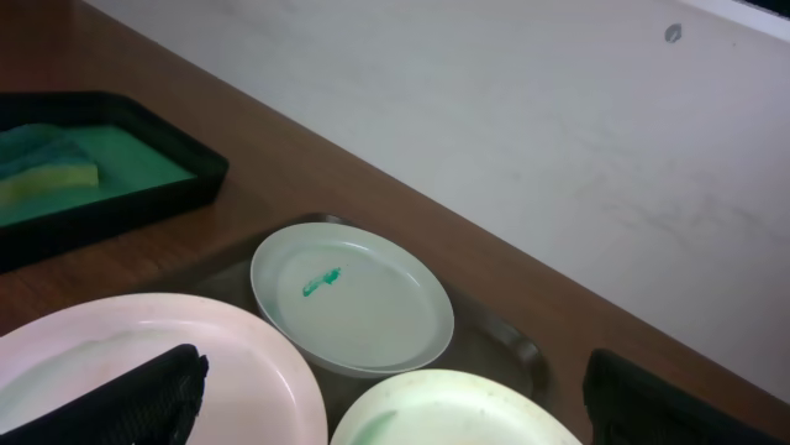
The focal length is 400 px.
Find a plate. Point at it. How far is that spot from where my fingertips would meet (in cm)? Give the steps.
Where the fingertips would meet: pixel (390, 368), depth ≈ 9.5 cm
Plate: pixel (352, 297), depth ≈ 38.2 cm
Forward = object depth - fingertip depth = 38.2 - 9.5 = 28.7 cm
Right of the fingertips ≈ -3.7 cm
Down from the fingertips ≈ 3.8 cm
Total distance = √(forward² + right² + down²) = √(28.7² + (-3.7)² + 3.8²) = 29.2 cm
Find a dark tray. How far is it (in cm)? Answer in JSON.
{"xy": [37, 239], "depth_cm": 27.2}
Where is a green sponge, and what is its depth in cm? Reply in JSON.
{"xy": [45, 165], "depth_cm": 33.3}
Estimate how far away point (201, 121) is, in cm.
58.5
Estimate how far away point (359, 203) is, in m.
0.558
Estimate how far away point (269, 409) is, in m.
0.250
